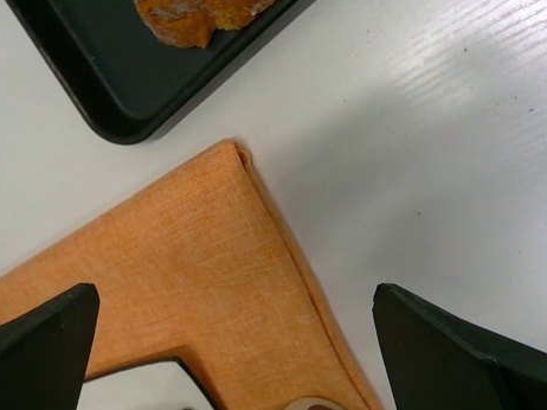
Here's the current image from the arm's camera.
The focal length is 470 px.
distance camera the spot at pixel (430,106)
Around 0.252 meters.

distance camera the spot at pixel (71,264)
Around 0.353 meters.

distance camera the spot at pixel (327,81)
Around 0.269 meters.

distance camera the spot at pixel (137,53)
Around 0.311 meters.

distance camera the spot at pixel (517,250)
Around 0.253 meters.

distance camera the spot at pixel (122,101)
Around 0.325 meters.

